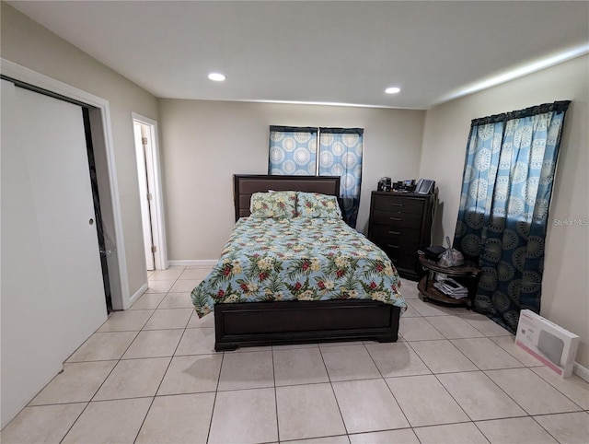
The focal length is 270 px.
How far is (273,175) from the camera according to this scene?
3703mm

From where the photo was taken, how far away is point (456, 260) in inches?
110

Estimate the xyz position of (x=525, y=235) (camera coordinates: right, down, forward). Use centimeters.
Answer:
(197, 11, 228)

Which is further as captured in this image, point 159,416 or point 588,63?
point 588,63

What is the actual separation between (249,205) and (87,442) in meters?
2.72

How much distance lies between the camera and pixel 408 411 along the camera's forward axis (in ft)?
5.32

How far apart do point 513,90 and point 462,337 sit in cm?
230

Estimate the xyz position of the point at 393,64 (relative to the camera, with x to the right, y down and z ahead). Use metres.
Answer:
(0.80, -1.27, 2.15)

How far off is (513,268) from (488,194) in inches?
29.1

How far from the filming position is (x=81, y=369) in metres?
1.89

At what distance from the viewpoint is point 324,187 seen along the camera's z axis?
3.75 m

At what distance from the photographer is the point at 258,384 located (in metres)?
1.80

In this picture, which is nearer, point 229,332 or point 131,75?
point 229,332

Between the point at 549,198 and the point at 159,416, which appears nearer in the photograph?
the point at 159,416

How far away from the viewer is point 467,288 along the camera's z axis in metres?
2.86

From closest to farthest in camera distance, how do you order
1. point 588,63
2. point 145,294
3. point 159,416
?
1. point 159,416
2. point 588,63
3. point 145,294

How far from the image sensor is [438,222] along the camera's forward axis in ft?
11.7

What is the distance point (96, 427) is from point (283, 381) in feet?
3.55

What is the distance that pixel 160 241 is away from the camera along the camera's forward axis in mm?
3688

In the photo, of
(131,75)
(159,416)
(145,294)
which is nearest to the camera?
(159,416)

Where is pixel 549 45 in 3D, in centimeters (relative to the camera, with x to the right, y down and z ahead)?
(173, -120, 182)

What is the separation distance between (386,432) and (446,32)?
2.38 meters

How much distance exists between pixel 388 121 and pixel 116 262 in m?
3.76
